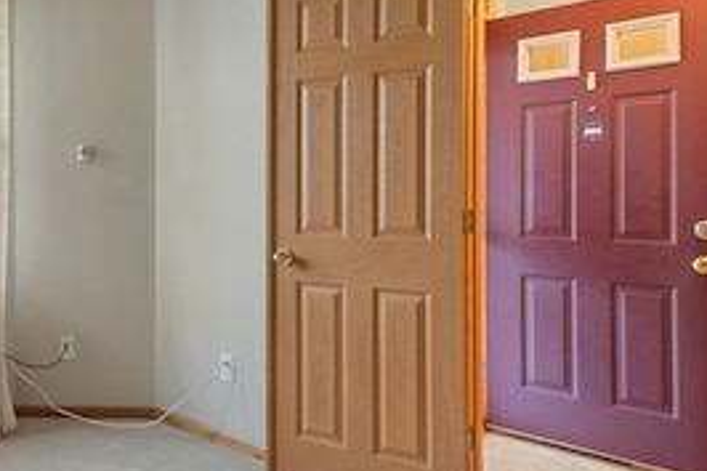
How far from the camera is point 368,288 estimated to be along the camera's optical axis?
9.15 ft

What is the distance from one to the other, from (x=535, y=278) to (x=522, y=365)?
0.44 meters

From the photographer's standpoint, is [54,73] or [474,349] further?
[54,73]

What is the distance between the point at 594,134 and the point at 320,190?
142 cm

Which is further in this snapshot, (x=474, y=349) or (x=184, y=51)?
(x=184, y=51)

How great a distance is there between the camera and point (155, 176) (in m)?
3.73

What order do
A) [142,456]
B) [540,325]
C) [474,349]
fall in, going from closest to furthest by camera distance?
[474,349], [142,456], [540,325]

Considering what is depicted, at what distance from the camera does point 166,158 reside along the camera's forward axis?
3.69 metres

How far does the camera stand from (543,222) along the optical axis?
12.5ft

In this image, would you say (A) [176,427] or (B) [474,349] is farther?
(A) [176,427]

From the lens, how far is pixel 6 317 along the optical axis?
3.48 meters

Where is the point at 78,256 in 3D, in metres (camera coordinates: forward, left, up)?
(3.62, 1.45, -0.11)

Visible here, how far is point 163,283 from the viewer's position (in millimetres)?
3686

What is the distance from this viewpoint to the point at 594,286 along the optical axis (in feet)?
11.9

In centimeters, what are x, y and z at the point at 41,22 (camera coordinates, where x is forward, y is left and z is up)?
(358, 162, 111)

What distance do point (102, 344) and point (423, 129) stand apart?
6.69ft

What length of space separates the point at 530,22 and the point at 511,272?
1.20 m

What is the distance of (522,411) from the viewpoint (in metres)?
3.85

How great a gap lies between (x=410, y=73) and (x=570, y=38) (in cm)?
133

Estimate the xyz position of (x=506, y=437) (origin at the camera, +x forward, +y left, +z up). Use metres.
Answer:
(3.89, -0.71, -1.02)

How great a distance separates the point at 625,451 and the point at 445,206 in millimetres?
1618

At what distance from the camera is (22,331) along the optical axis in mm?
3540

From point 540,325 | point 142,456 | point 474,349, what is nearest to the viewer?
point 474,349
